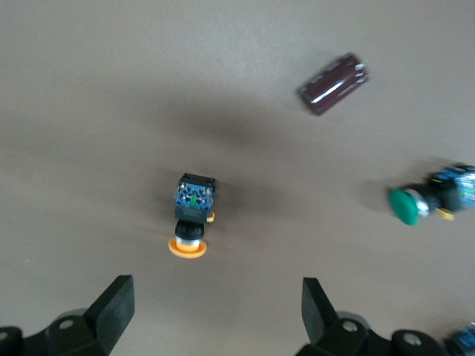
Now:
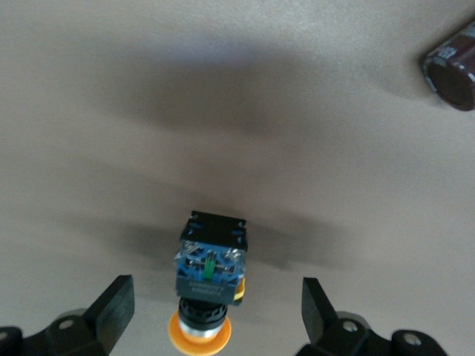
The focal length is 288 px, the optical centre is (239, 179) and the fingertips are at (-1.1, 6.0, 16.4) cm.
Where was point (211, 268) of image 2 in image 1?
[194, 200]
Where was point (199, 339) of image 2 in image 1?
[187, 246]
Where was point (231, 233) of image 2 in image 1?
[206, 181]
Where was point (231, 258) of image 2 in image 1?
[206, 194]
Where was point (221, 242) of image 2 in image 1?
[199, 183]
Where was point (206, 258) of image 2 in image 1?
[192, 194]
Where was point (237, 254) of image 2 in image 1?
[209, 191]
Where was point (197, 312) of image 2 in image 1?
[186, 229]
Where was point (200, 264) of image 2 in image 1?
[188, 197]
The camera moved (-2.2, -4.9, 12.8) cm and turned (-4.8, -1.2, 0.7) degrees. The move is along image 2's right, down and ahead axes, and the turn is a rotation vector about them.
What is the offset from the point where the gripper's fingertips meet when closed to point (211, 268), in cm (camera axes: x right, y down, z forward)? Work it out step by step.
Match in image 1: (194, 200)
Lens distortion: small
Corrected for the turn = (194, 200) rotated by (4.8, 1.2, -0.7) degrees = (200, 176)
Disparity in y = 176 - 268 = -92 px
Pixels from centre = 176 - 179 = -3 px
Depth = (focal length · move down - pixels from centre · move ahead) / disparity = (288 · (-4.9) - (-3) · 12.8) / (-92) = (-1411.2 - (-38.4)) / (-92) = -1372.8 / (-92) = 14.9 cm
Right of the camera = (x - centre x) · depth / focal length = (211 - 239) · 14.9 / 288 = -1.4 cm
Down from the camera = (y - centre y) · depth / focal length = (268 - 179) · 14.9 / 288 = 4.6 cm
From the fingertips = (right, down, depth) - fingertips = (-1.4, 4.6, 14.9) - (-1.1, 6.0, 16.4) = (-0.3, -1.4, -1.5) cm
Is that point where the fingertips would close? maybe
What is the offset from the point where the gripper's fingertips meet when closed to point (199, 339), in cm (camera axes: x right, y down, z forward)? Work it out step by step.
Match in image 1: (187, 246)
Lens distortion: small
Corrected for the turn = (187, 246) rotated by (4.8, 1.2, -0.7) degrees = (195, 221)
Disparity in y = 221 - 339 = -118 px
Pixels from centre = 221 - 179 = 42 px
Depth = (focal length · move down - pixels from centre · move ahead) / disparity = (288 · (-4.9) - 42 · 12.8) / (-118) = (-1411.2 - 537.6) / (-118) = -1948.8 / (-118) = 16.5 cm
Right of the camera = (x - centre x) · depth / focal length = (199 - 239) · 16.5 / 288 = -2.3 cm
Down from the camera = (y - centre y) · depth / focal length = (339 - 179) · 16.5 / 288 = 9.2 cm
From the fingertips = (right, down, depth) - fingertips = (-2.3, 9.2, 16.5) - (-1.1, 6.0, 16.4) = (-1.2, 3.2, 0.1) cm
Is that point where the fingertips would close? no
